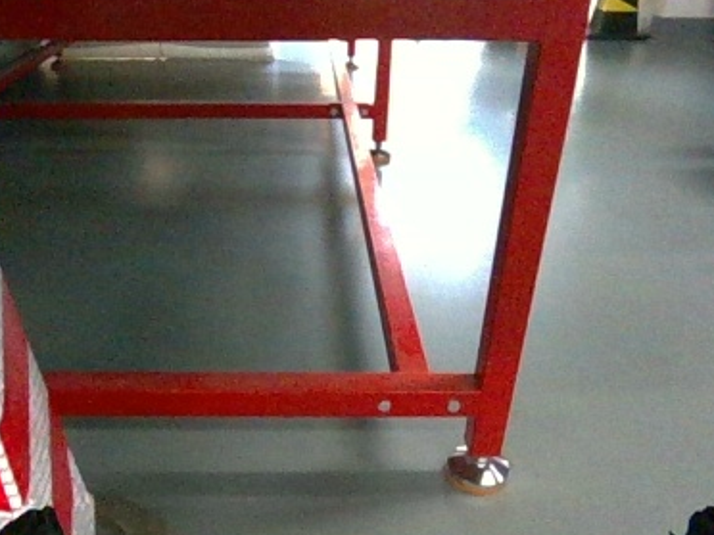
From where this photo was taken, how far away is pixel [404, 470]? 96.5 centimetres
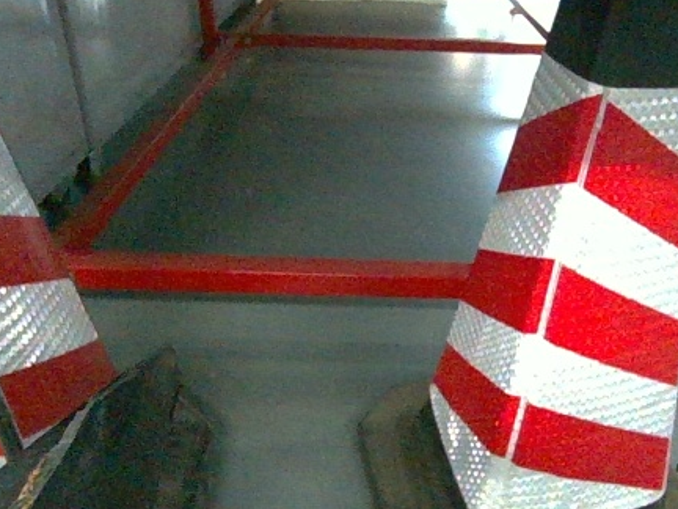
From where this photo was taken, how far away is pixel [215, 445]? 79.9 centimetres
